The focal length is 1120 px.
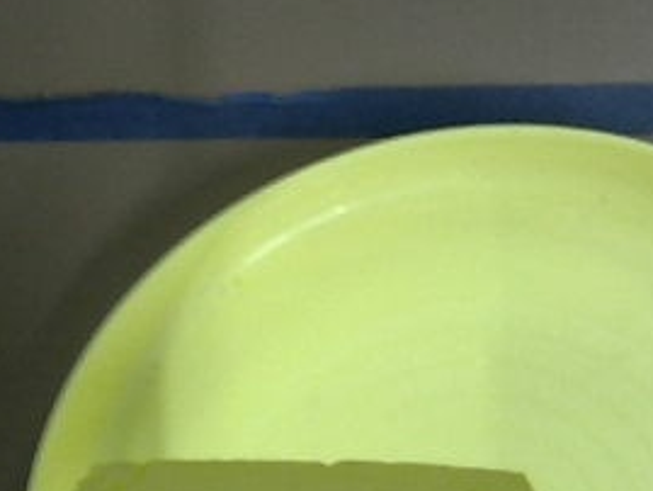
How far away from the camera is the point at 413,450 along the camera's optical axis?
0.256 m

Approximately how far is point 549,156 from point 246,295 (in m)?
0.070

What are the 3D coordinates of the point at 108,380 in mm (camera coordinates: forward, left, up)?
(245, 48, -30)

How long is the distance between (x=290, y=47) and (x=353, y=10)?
1.5 cm

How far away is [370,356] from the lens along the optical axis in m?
0.252

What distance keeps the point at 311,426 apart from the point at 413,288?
39mm

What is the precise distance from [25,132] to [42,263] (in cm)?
2.9

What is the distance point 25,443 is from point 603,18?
158 mm

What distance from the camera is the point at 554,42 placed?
249mm

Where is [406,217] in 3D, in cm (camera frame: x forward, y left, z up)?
(24.7, -1.7, 0.6)

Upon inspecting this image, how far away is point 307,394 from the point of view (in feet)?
0.830

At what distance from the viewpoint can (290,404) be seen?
0.253 m

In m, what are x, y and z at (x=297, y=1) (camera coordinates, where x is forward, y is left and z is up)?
(0.245, 0.007, 0.052)

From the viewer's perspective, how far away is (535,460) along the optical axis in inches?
10.10

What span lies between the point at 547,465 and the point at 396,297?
0.052 metres

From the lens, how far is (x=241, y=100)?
0.245 m

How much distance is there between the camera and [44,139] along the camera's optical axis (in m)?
0.243

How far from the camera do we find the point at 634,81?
25.1cm
